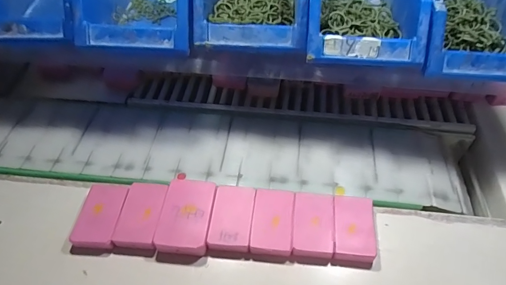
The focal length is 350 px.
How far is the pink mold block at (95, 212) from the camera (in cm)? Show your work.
Opposite edges: (107, 184), (89, 248)
Actual size: about 7.3 cm
Apparent size = sqrt((107 - 89)^2 + (248 - 184)^2) = 66 px
Distance = focal length * actual size / apparent size = 350 * 7.3 / 66 = 38.7 cm
